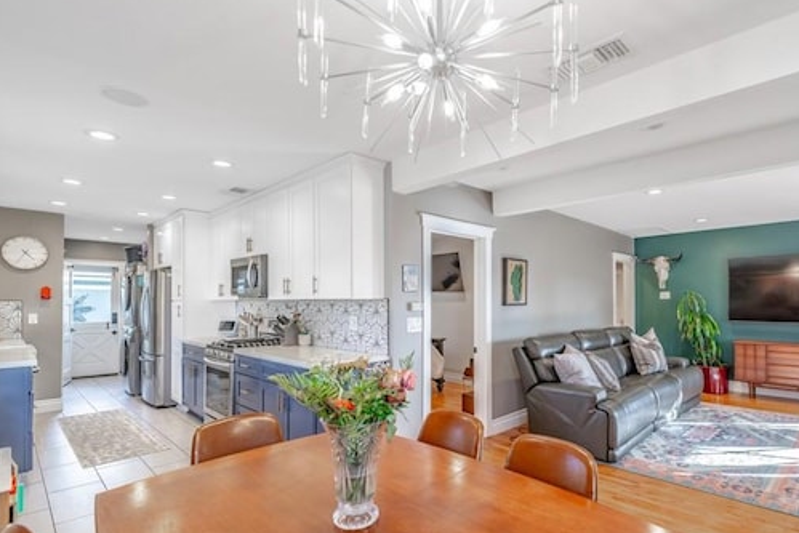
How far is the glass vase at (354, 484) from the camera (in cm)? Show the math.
Opposite edges: (357, 427), (361, 530)
Actual size ≈ 29.9 cm
Size in pixels = √((361 − 357)² + (530 − 427)²) = 103 px
Focal length ≈ 430 px
Distance from the camera = focal length × actual size ÷ size in pixels = 430 × 29.9 ÷ 103 = 124.8 cm
